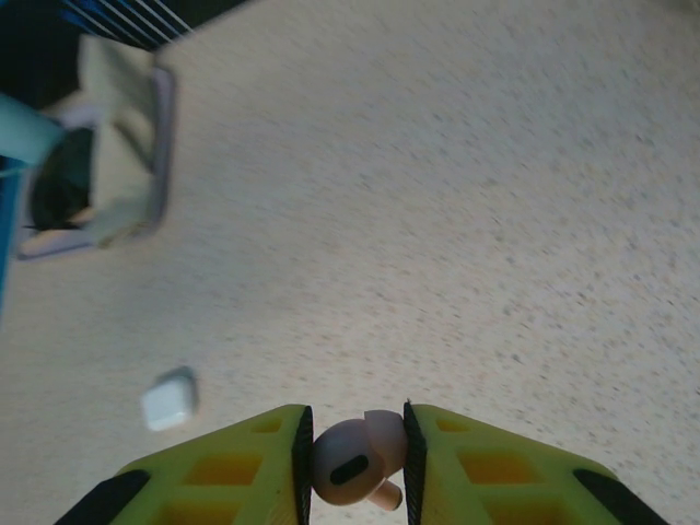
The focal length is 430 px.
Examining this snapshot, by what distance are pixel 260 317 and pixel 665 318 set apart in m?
0.308

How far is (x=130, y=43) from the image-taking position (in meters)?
0.553

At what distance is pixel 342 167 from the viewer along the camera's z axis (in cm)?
38.6

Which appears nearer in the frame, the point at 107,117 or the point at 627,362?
the point at 627,362

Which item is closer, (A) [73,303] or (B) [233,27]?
(B) [233,27]

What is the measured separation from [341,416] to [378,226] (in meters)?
0.156

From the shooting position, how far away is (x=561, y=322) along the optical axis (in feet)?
0.917

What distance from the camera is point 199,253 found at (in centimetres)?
45.1

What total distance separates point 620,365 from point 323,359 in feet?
0.698

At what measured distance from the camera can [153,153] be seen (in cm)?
50.5

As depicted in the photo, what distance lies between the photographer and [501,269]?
0.304 meters

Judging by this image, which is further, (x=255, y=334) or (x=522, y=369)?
(x=255, y=334)

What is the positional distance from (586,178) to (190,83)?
0.452 m

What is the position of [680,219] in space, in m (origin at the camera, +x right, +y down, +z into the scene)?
(0.202, -0.029, 0.260)

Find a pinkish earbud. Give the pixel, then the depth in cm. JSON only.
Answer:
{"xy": [348, 467], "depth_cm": 7.9}

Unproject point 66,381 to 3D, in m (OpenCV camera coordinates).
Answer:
(-0.349, 0.140, 0.519)

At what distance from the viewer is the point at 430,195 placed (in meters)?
0.341

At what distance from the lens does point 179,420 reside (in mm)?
401
